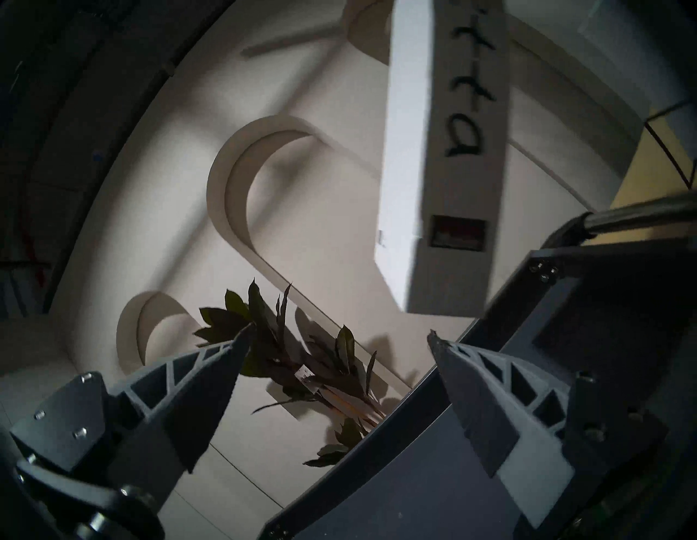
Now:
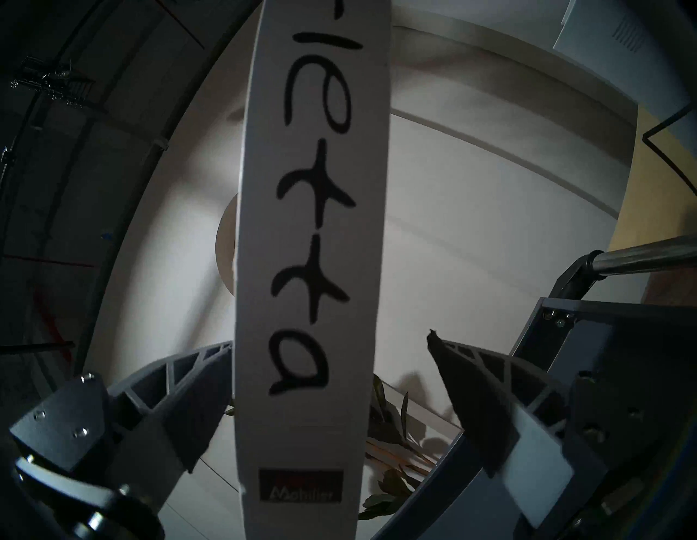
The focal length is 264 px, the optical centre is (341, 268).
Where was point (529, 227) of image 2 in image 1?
[520, 216]
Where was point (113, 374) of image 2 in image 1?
[86, 297]
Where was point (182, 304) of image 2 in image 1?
[165, 236]
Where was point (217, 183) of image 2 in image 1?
[219, 117]
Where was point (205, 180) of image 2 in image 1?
[206, 111]
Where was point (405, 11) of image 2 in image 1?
out of view
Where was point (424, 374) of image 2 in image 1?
[393, 339]
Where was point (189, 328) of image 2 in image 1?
[169, 260]
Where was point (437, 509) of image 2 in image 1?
[402, 441]
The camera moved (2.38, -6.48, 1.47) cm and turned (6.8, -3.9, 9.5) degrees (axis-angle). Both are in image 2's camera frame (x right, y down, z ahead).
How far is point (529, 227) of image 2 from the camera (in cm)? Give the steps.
Same point in image 1: (520, 216)
Lens distortion: too large to triangulate
Estimated depth ≈ 112.3 cm
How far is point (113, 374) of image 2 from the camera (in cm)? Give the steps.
Same point in image 1: (86, 297)
Lens distortion: too large to triangulate
Estimated depth ≈ 175.7 cm
